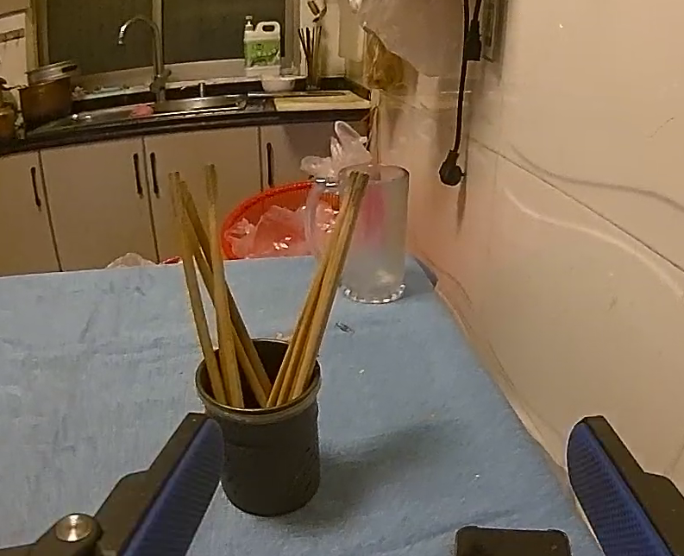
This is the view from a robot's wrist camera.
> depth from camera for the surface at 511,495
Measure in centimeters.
About 35.6 cm.
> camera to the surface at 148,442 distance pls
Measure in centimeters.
40.7 cm.
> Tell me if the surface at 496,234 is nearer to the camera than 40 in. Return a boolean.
True
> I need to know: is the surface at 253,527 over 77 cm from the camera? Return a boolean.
False
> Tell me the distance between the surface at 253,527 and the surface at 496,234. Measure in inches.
Around 20.8 in.
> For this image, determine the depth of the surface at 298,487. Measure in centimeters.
The camera is 34.3 cm from the surface at 298,487.
